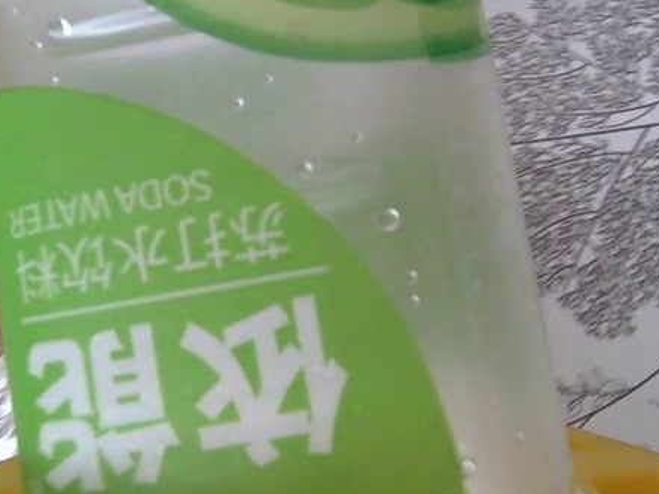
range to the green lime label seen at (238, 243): 5.6 cm
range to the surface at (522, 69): 17.5 cm
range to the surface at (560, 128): 16.8 cm
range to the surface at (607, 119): 16.5 cm
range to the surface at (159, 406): 5.5 cm
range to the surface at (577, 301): 15.5 cm
